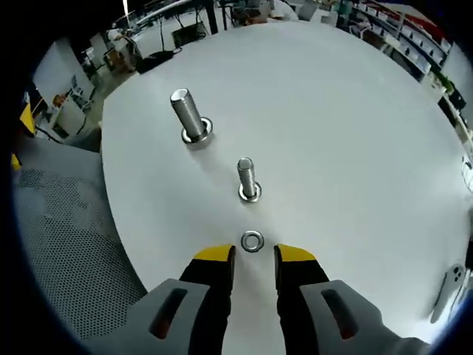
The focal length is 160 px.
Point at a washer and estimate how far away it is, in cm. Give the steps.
Position in the image: (252, 240)
Edge pixels: (240, 241), (264, 241)
Apparent size = 264 - 240 = 24 px
True size ~ 2.1 cm
Distance from the camera = focal length * true size / apparent size = 160 * 2.1 / 24 = 14.0 cm
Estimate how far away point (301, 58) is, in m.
0.252
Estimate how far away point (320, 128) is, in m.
0.173
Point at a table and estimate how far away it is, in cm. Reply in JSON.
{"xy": [355, 148], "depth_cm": 16.1}
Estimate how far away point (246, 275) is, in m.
0.118
